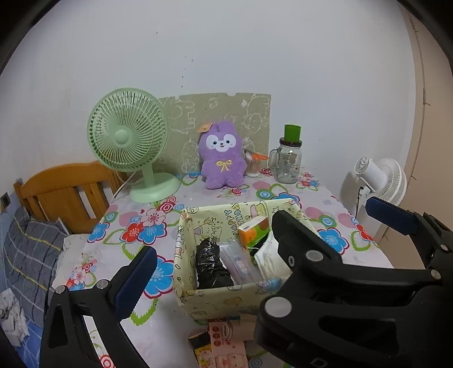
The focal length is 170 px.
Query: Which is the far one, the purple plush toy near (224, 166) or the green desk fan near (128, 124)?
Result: the purple plush toy
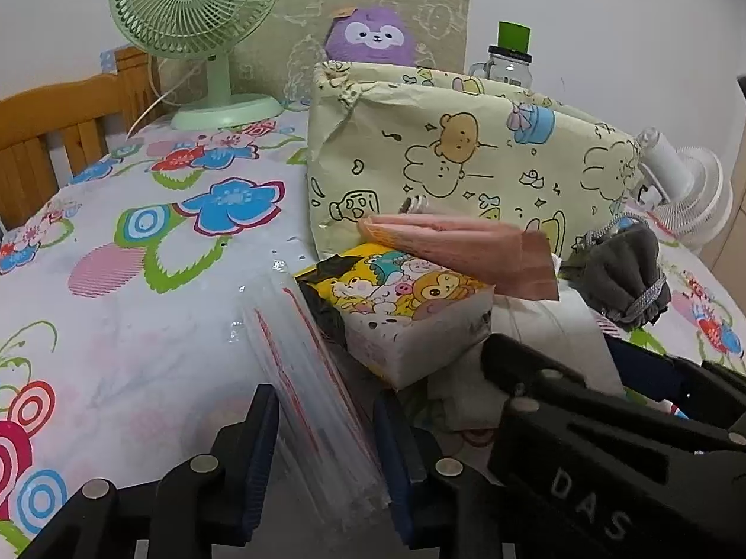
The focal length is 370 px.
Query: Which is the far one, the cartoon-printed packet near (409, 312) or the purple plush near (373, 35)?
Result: the purple plush
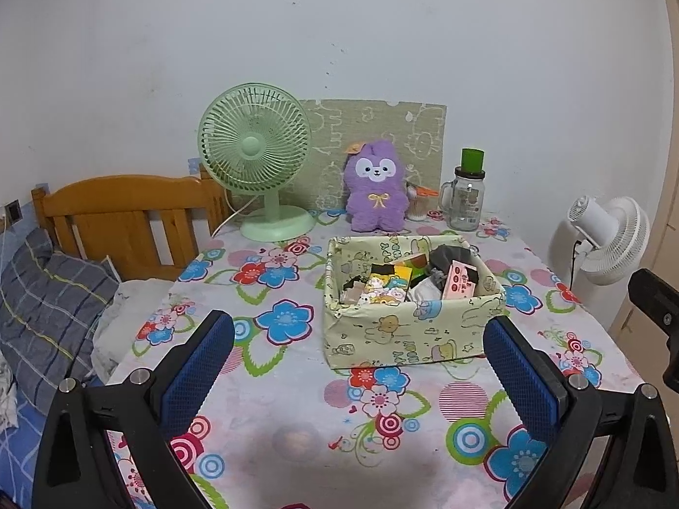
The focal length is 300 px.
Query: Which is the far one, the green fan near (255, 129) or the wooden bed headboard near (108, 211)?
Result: the wooden bed headboard
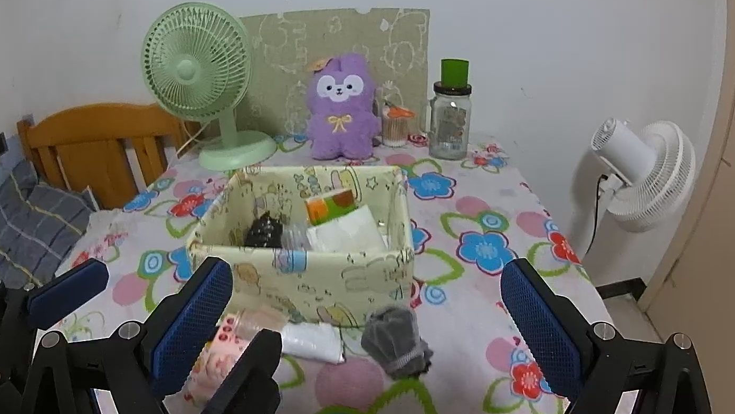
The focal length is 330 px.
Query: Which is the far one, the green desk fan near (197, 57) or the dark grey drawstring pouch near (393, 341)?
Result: the green desk fan
